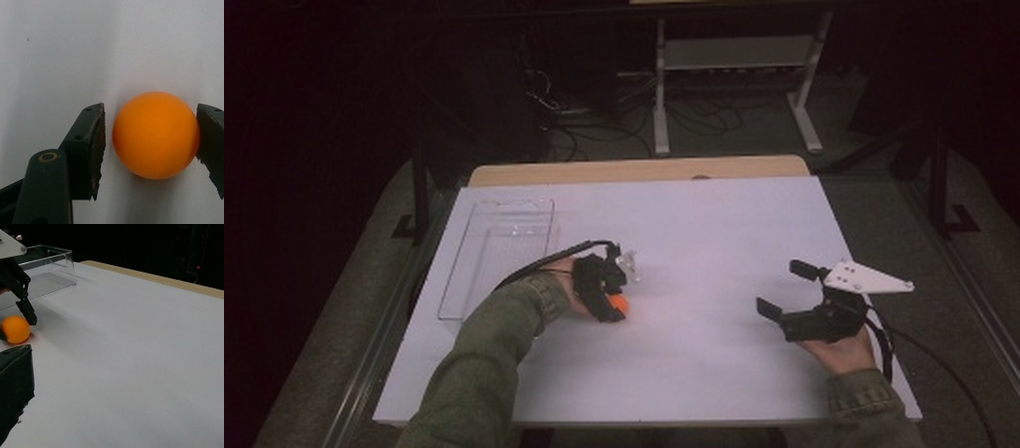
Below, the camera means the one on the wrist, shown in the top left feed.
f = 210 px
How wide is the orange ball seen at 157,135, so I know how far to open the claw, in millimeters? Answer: ~34 millimeters
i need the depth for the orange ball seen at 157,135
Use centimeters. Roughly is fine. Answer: ~8 centimeters
